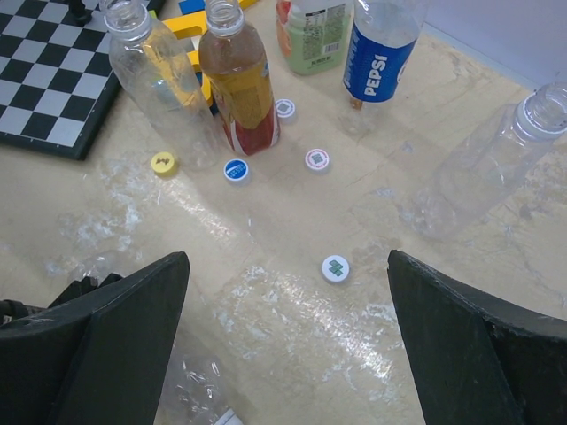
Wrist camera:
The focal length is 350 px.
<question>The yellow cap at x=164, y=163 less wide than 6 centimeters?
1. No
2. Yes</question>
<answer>2.</answer>
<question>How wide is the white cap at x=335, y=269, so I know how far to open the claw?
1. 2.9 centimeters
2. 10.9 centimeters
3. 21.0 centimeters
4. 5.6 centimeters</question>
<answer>1.</answer>
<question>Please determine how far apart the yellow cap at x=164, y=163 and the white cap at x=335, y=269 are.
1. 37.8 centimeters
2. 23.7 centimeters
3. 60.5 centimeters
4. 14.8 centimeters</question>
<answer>2.</answer>
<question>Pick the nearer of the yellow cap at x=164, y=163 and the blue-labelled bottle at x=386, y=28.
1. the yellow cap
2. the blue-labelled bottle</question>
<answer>2.</answer>
